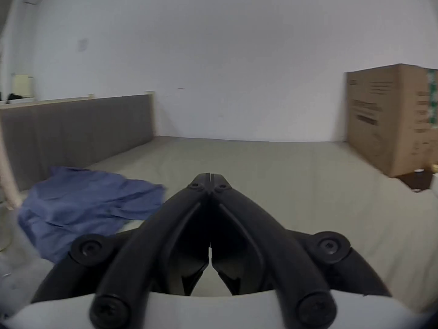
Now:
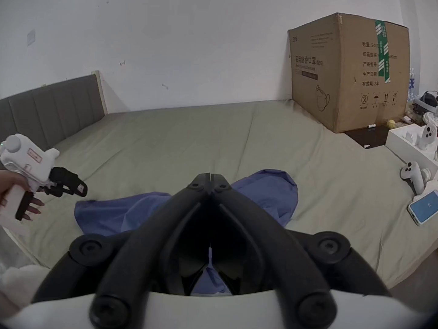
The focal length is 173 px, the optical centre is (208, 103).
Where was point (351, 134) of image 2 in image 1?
[403, 179]
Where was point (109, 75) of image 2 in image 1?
[164, 97]
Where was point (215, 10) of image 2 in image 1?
[279, 47]
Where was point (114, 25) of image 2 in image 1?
[175, 49]
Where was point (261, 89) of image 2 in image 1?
[316, 130]
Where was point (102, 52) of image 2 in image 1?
[159, 74]
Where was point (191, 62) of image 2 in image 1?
[252, 96]
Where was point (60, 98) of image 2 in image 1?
[114, 113]
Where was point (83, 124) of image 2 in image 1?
[133, 143]
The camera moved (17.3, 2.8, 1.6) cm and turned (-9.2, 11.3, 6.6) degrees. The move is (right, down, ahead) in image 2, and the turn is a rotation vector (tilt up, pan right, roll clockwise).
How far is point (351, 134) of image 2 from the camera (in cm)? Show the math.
In image 1: (403, 179)
Lens distortion: too large to triangulate
Estimated depth ≈ 55.9 cm
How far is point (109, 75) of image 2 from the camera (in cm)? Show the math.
In image 1: (164, 97)
Lens distortion: too large to triangulate
Estimated depth ≈ 128.2 cm
